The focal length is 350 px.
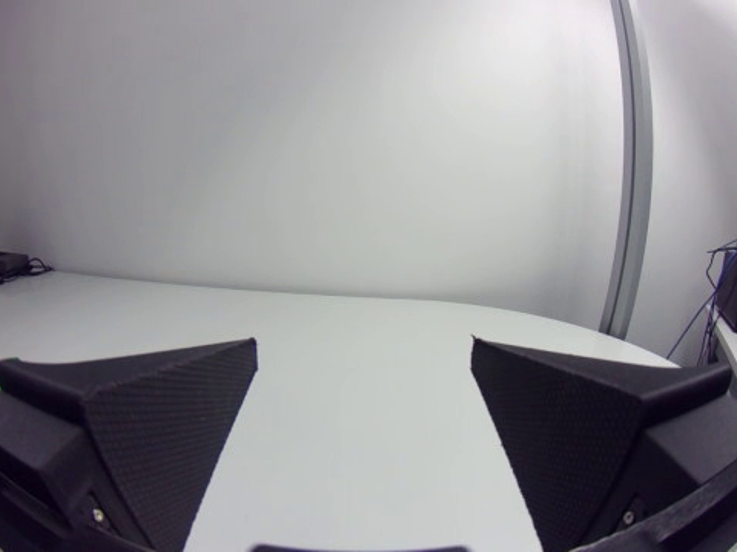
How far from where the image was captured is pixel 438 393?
0.423 meters

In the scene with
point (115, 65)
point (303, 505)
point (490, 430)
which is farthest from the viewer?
point (115, 65)

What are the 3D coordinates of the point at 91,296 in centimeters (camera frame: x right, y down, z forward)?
(-65.3, 5.9, 63.4)

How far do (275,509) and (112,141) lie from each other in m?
0.939

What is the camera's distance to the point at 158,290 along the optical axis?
73.3 centimetres

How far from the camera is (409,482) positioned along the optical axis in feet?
0.902

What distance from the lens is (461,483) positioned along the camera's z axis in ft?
0.888

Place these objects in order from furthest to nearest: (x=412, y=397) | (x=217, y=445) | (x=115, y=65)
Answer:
(x=115, y=65)
(x=412, y=397)
(x=217, y=445)

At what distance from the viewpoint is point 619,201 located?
762 millimetres

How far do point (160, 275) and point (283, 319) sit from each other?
425 millimetres

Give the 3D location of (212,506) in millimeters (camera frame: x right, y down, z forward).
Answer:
(-127, 192, 221)

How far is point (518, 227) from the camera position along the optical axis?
783 mm

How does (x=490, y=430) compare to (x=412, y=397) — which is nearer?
(x=490, y=430)

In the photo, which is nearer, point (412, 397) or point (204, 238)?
point (412, 397)

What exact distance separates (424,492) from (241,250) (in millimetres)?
677

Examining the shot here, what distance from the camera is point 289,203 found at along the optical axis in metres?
0.759

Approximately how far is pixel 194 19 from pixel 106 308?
0.723 m

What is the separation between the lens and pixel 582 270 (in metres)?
0.813

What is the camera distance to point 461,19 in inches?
25.34

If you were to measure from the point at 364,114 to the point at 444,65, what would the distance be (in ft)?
0.731

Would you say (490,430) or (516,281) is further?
(516,281)

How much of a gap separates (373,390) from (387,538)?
0.224 m

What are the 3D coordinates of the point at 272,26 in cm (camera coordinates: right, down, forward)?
(-22.5, -57.7, 63.9)
